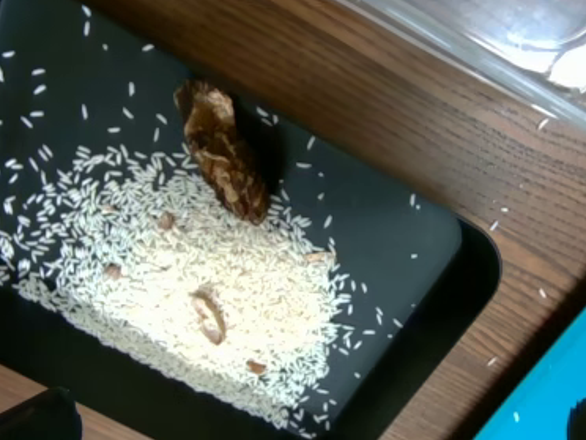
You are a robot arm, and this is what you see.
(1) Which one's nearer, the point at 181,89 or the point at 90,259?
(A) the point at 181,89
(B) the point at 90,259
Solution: A
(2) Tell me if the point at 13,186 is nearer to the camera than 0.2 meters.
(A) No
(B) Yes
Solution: A
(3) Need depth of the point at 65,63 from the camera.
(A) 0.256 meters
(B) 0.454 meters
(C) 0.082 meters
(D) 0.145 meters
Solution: A
